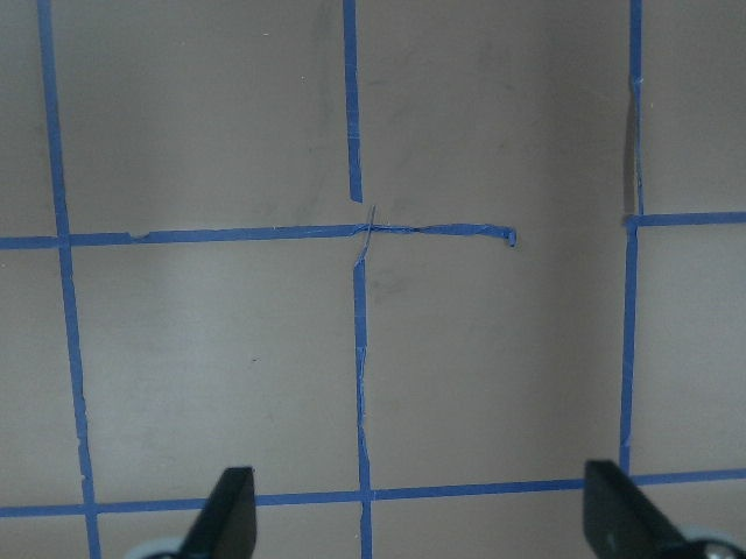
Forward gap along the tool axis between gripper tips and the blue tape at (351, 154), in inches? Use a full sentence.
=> To be level with the blue tape at (351, 154), the gripper must still advance 11.9 inches.
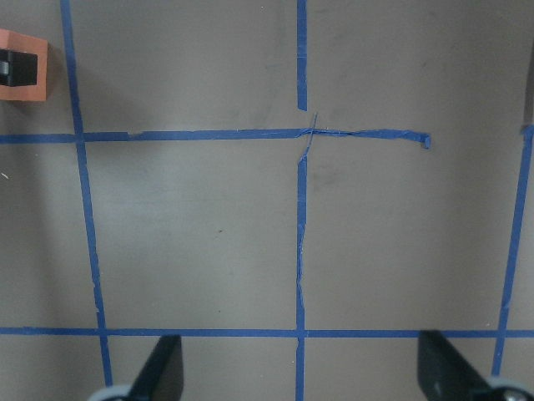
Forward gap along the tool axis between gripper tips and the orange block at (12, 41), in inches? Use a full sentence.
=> To be level with the orange block at (12, 41), the gripper must still advance 8.1 inches.
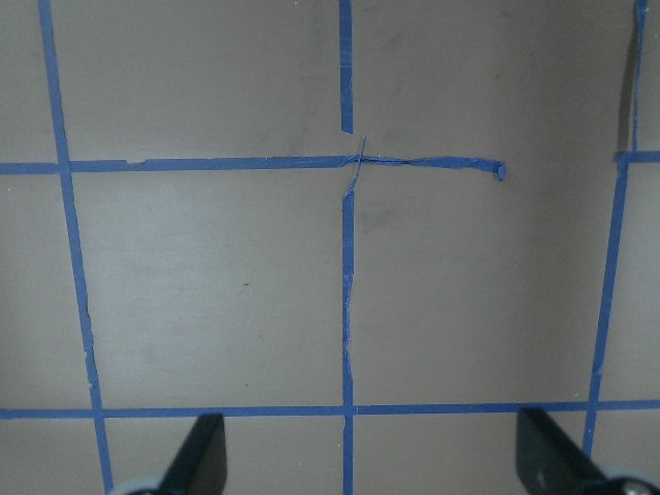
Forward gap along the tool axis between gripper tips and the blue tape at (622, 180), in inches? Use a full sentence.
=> To be level with the blue tape at (622, 180), the gripper must still advance 10.5 inches.
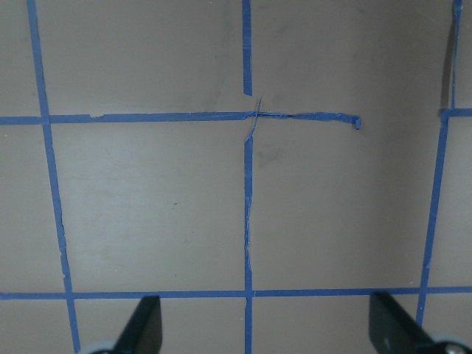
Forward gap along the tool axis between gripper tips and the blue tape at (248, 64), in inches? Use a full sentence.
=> To be level with the blue tape at (248, 64), the gripper must still advance 10.0 inches.
